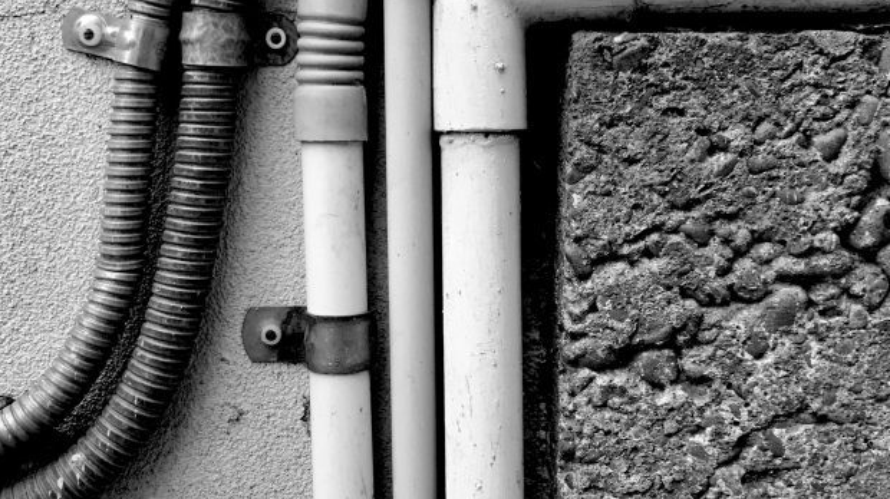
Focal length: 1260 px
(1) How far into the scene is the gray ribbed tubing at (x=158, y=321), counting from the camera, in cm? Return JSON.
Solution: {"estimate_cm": 53.0}
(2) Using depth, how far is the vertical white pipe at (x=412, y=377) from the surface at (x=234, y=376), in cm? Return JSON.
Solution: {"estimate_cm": 8.4}
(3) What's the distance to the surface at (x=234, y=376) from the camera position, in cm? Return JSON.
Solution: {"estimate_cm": 55.9}
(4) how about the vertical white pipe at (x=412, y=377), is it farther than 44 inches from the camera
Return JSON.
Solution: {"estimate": false}
